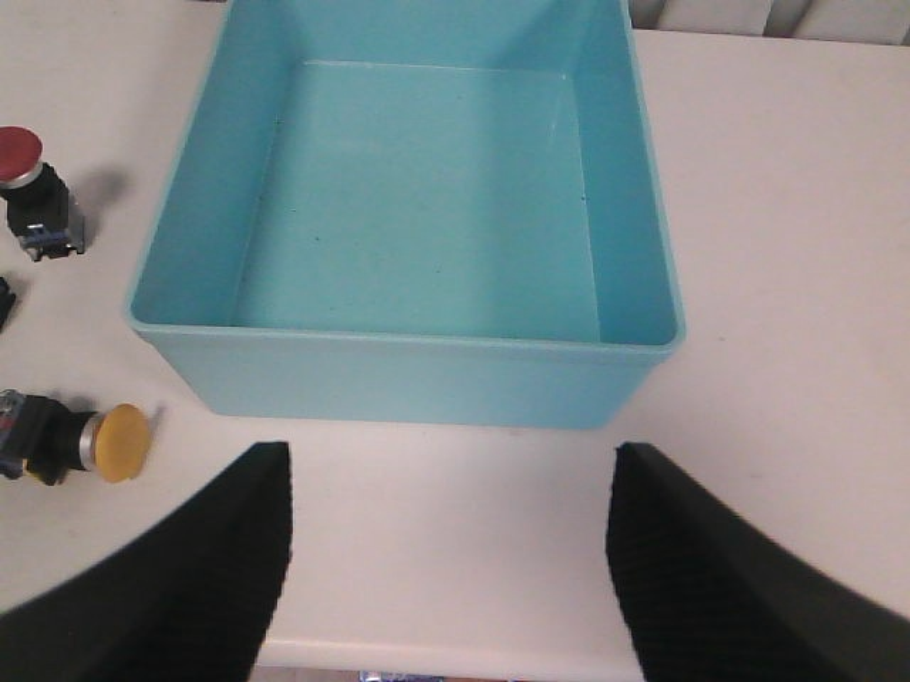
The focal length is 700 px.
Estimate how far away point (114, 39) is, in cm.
53.5
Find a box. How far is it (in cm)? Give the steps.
Pixel: (413, 377)
Endpoints: (161, 214), (661, 214)
Size in the image = 661 − 161 = 500 px
True size ≈ 23.4 cm
Distance from the camera = focal length × true size / size in the image = 700 × 23.4 / 500 = 32.8 cm
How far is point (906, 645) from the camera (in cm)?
6.4
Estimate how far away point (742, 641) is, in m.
0.071
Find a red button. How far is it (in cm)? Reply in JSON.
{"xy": [37, 185], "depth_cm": 39.4}
